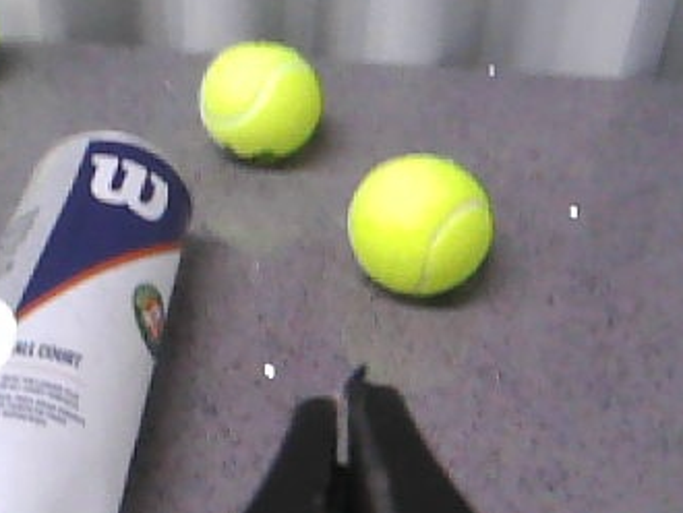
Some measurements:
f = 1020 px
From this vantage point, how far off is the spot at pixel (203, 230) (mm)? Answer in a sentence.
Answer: The spot at pixel (203, 230) has a depth from the camera of 520 mm.
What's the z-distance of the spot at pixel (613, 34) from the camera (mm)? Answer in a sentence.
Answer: The spot at pixel (613, 34) is at a depth of 679 mm.
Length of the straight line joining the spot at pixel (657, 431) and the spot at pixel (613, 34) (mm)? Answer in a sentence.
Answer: The spot at pixel (657, 431) and the spot at pixel (613, 34) sit about 335 mm from each other.
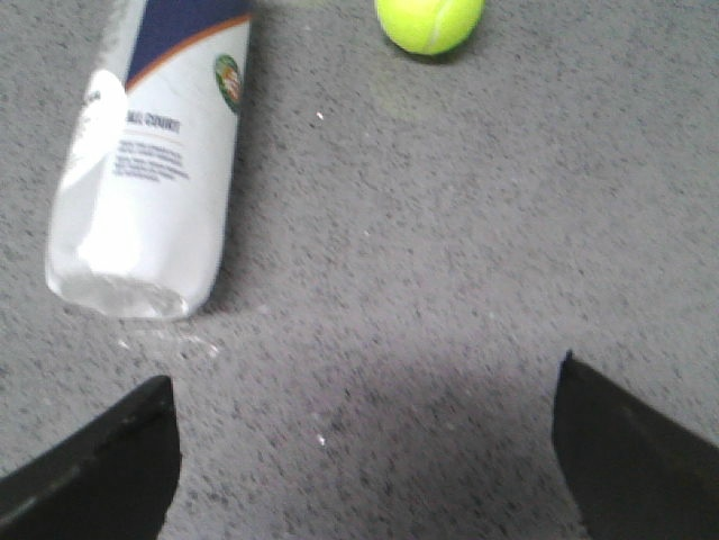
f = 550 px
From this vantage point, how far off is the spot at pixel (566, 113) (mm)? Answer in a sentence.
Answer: The spot at pixel (566, 113) has a depth from the camera of 356 mm.
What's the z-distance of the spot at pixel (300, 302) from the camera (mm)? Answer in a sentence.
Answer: The spot at pixel (300, 302) is at a depth of 291 mm.
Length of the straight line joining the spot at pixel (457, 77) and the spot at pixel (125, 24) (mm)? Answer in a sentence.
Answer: The spot at pixel (457, 77) and the spot at pixel (125, 24) sit about 201 mm from each other.
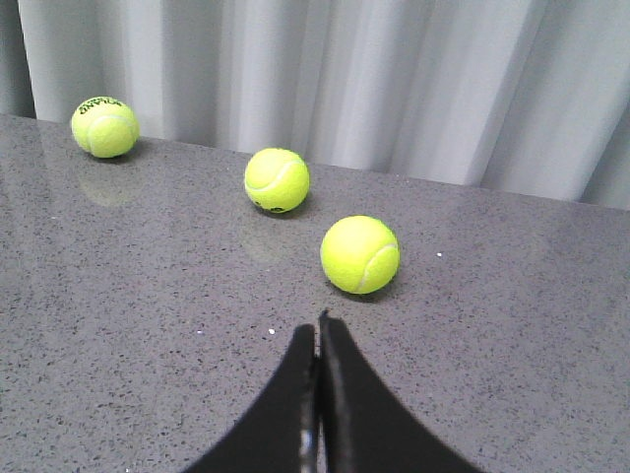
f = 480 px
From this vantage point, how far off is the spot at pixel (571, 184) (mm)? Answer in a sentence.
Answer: The spot at pixel (571, 184) has a depth from the camera of 639 mm.
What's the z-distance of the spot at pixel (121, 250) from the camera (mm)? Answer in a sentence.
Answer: The spot at pixel (121, 250) is at a depth of 426 mm.
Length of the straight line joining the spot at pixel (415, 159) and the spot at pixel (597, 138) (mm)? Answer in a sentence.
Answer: The spot at pixel (415, 159) and the spot at pixel (597, 138) sit about 219 mm from each other.
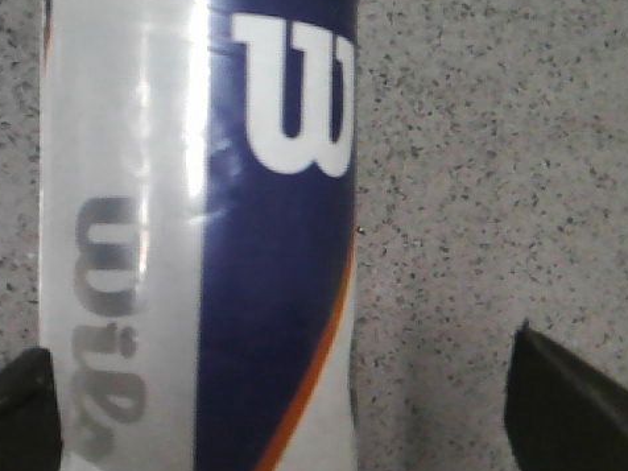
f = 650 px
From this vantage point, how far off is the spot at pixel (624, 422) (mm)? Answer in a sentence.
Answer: The spot at pixel (624, 422) has a depth from the camera of 86 mm.
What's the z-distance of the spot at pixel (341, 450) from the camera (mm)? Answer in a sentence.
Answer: The spot at pixel (341, 450) is at a depth of 110 mm.
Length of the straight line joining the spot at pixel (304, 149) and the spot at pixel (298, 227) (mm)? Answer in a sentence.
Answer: The spot at pixel (304, 149) and the spot at pixel (298, 227) sit about 12 mm from each other.
